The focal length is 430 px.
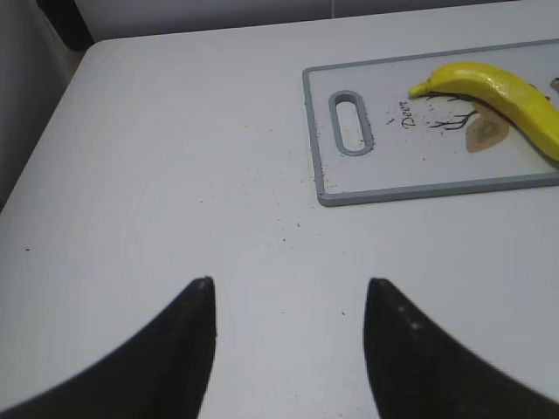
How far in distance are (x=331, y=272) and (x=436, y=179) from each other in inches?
5.80

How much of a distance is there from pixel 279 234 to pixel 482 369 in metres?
0.334

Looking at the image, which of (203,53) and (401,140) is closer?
(401,140)

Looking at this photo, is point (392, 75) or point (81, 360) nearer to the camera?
point (81, 360)

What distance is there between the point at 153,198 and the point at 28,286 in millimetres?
138

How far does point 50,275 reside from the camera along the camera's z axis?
1.323 ft

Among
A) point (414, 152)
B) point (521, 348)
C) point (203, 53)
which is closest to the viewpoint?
point (521, 348)

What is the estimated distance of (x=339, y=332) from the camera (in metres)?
0.341

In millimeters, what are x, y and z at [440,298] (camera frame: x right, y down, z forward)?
(129, 83, 350)

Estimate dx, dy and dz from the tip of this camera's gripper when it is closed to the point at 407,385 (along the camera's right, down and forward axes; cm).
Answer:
(2.2, 0.5, -3.5)

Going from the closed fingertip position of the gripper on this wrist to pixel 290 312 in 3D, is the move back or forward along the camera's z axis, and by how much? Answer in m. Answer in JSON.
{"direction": "forward", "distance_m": 0.235}

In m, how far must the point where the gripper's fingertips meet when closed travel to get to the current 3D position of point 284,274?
0.262

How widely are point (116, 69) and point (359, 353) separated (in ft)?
1.688

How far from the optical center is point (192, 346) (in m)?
0.095

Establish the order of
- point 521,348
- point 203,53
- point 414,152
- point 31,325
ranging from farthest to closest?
point 203,53
point 414,152
point 31,325
point 521,348

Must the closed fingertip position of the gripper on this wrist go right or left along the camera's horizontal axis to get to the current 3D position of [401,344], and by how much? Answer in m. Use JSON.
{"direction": "right", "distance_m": 0.022}

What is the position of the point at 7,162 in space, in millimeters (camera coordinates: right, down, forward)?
(-338, -42, 531)

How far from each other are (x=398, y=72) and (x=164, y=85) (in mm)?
309

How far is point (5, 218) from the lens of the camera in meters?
0.456

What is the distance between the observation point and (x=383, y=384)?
10.2 centimetres

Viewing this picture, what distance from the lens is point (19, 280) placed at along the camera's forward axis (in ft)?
1.323

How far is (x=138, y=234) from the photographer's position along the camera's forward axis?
1.392ft

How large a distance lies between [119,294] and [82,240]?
81 millimetres

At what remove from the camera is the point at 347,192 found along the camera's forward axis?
428 mm

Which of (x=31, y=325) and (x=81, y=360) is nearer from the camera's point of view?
(x=81, y=360)

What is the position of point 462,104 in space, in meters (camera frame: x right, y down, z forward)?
(0.205, -0.105, 0.492)

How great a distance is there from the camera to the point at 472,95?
1.624 feet
